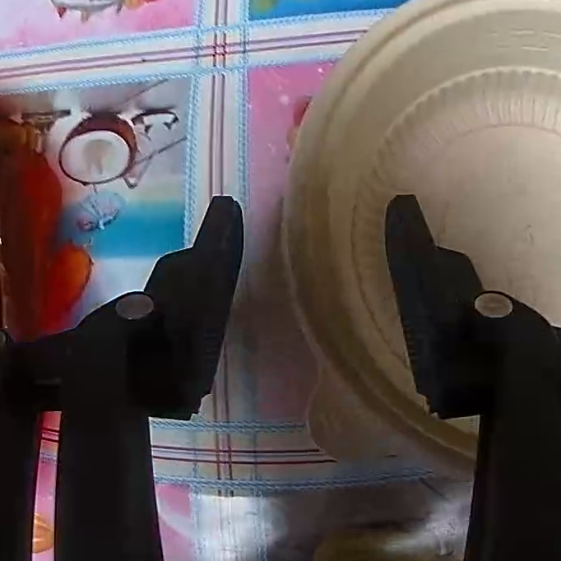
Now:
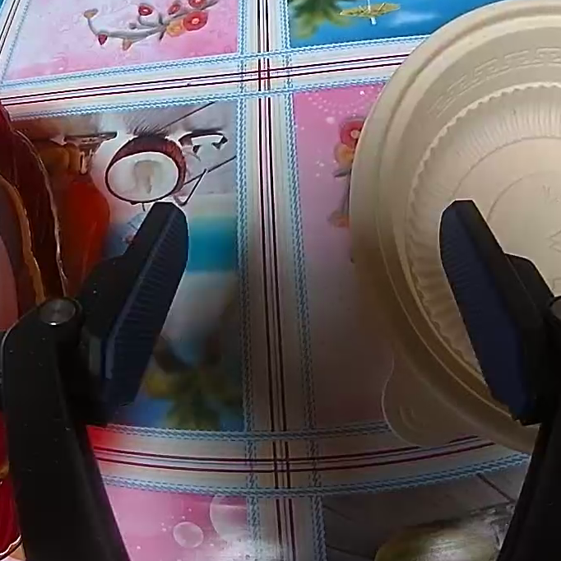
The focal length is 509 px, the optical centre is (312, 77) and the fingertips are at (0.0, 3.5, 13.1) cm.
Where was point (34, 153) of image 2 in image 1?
out of view
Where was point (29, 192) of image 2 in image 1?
out of view
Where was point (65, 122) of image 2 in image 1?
[22, 99]
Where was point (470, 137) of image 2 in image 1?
[431, 123]
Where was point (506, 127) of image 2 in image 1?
[472, 113]
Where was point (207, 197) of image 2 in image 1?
[156, 180]
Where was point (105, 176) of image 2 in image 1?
[59, 156]
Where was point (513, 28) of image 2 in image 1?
[483, 8]
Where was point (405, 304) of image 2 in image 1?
[342, 301]
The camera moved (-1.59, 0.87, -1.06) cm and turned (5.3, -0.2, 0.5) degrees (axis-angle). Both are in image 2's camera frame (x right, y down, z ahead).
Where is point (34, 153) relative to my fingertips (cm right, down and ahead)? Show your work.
In image 1: out of view, so can't triangulate
Depth ≈ 13.9 cm
Right of the camera ≈ -8.6 cm
Down from the camera ≈ 2.3 cm
From the fingertips = (right, down, depth) − fingertips = (-8.6, 2.3, 13.9) − (0.0, 3.5, 13.1) = (-8.6, -1.2, 0.8) cm
Between the fingers? no
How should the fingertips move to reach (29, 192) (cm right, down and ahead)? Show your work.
In image 1: out of view, so can't triangulate
Depth ≈ 14.0 cm
Right of the camera ≈ -9.0 cm
Down from the camera ≈ 3.6 cm
From the fingertips = (right, down, depth) − fingertips = (-9.0, 3.6, 14.0) − (0.0, 3.5, 13.1) = (-9.0, 0.1, 0.9) cm
Between the fingers? no
